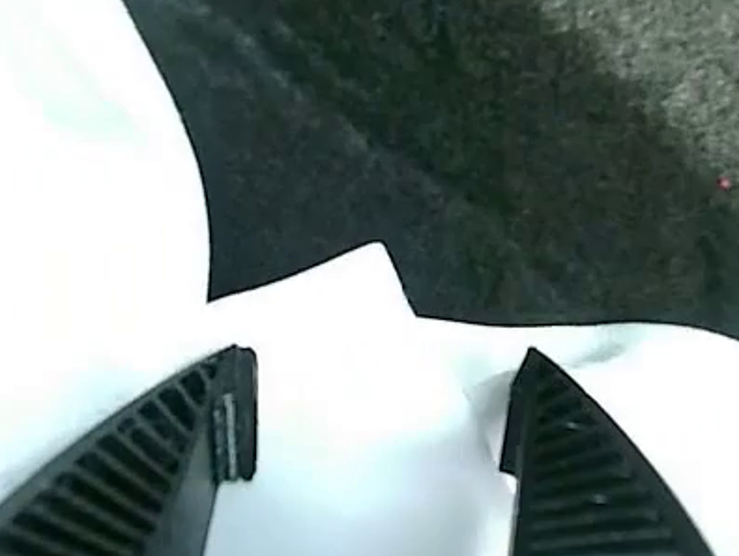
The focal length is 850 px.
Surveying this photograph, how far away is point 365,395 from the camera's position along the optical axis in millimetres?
145

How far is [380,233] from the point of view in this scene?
171mm

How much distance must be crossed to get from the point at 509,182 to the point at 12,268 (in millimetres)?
95

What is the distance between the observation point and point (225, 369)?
128 millimetres

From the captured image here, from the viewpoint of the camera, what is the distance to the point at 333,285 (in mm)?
141

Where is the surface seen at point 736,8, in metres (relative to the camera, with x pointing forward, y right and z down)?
(0.163, 0.067, -0.050)

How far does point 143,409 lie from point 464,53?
0.292 feet

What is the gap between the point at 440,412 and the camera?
5.79 inches

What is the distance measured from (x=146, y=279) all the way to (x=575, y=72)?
0.089 metres

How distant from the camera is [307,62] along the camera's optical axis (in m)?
0.154

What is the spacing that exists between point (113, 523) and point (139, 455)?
0.013 metres

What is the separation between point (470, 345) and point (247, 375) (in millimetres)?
39

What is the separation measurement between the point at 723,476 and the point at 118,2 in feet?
0.415

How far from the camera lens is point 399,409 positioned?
5.76 inches

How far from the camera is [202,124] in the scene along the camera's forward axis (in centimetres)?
15.6

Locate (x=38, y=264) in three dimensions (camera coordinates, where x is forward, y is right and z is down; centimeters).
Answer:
(13.5, -5.4, -0.2)

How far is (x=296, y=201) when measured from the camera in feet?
0.541

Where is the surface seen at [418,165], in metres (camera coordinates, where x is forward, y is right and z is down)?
(0.167, 0.009, -0.022)

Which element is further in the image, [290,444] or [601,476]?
[290,444]

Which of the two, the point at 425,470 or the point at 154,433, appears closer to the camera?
the point at 154,433

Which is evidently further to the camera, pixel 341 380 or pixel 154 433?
pixel 341 380
